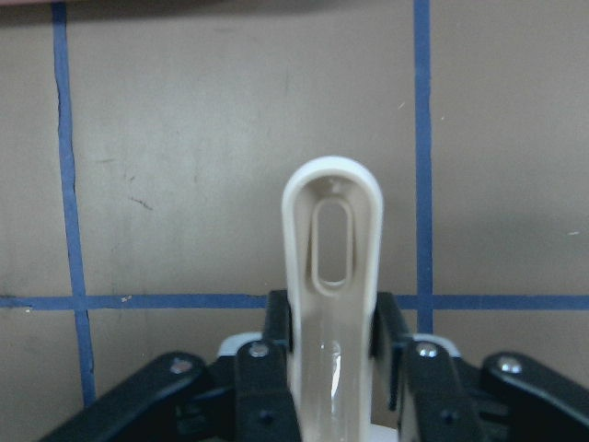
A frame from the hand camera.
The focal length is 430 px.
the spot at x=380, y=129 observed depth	266 millimeters
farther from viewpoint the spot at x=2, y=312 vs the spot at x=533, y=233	the spot at x=2, y=312
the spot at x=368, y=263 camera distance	143 millimeters
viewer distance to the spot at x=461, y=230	263 millimeters
